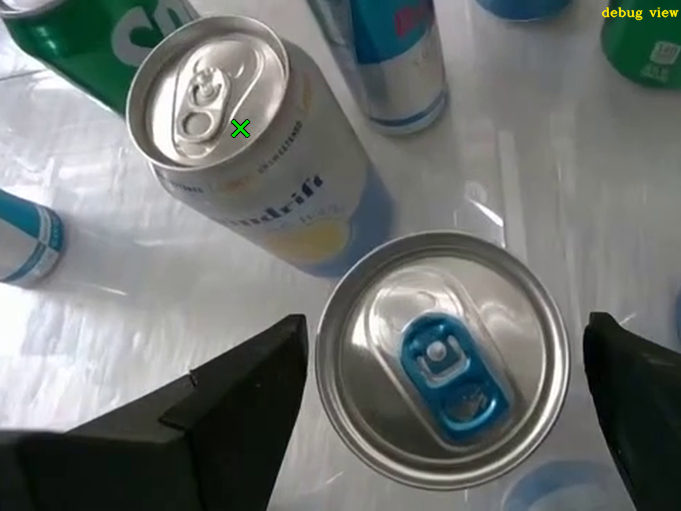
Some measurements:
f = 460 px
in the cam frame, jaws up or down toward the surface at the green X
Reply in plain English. Pointing the TCP at the surface at the green X means moving it in the image up.
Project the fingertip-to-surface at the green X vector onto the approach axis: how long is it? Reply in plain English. Projected onto the approach axis, the distance from the fingertips to the surface at the green X comes to 4.2 centimetres.
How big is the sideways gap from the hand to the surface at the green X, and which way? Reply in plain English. In the left-right direction, the surface at the green X is displaced from the claw by 5.9 centimetres left.
